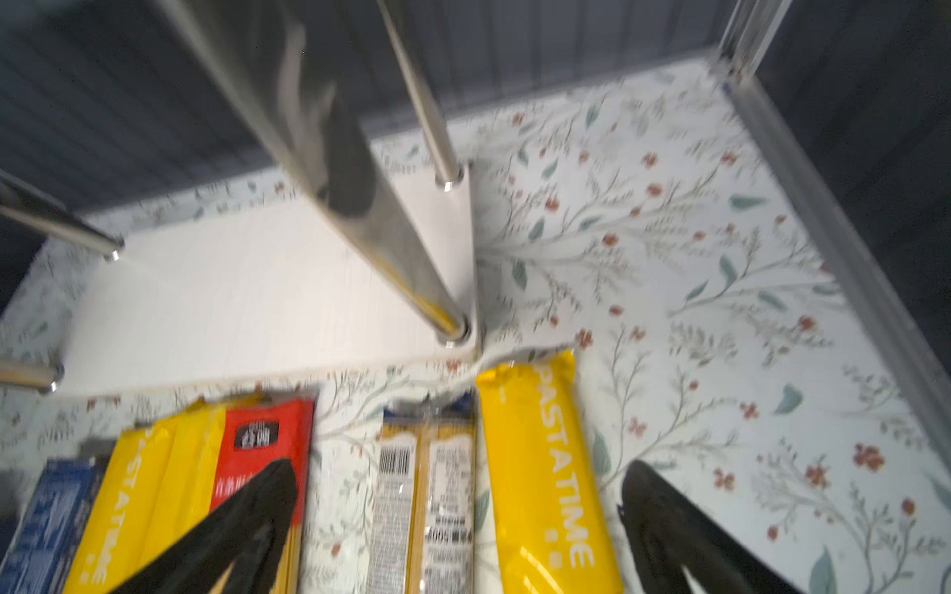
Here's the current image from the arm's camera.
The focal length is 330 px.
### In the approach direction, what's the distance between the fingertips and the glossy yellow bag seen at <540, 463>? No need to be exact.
About 5 in along the axis.

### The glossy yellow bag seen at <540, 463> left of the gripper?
no

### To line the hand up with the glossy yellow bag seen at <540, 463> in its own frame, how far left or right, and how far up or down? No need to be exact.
Move 2 in right and 6 in down.

